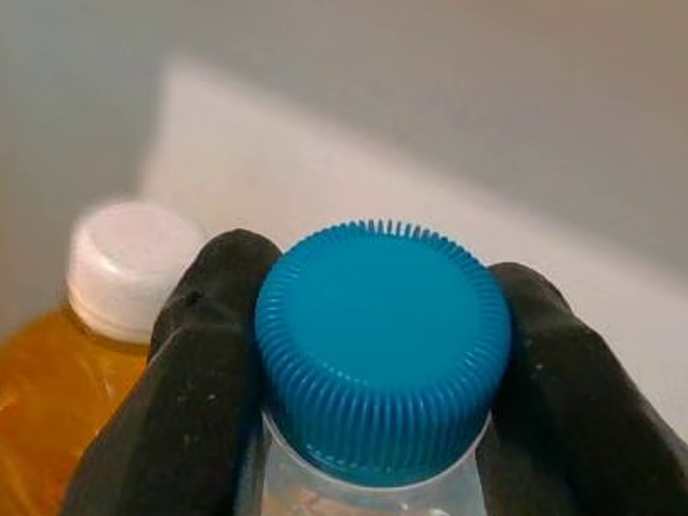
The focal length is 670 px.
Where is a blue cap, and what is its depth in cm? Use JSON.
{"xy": [382, 322], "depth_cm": 7.6}
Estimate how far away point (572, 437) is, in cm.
6.3
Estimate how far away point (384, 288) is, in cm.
8.0
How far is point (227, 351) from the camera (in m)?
0.070
